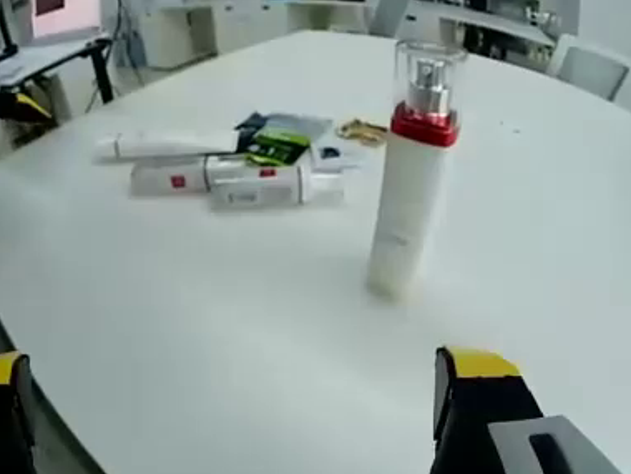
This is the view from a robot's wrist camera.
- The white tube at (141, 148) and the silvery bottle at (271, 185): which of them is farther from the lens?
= white tube
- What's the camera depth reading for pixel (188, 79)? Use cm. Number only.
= 66.6
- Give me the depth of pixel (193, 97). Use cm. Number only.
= 57.4
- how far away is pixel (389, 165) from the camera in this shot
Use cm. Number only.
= 19.7
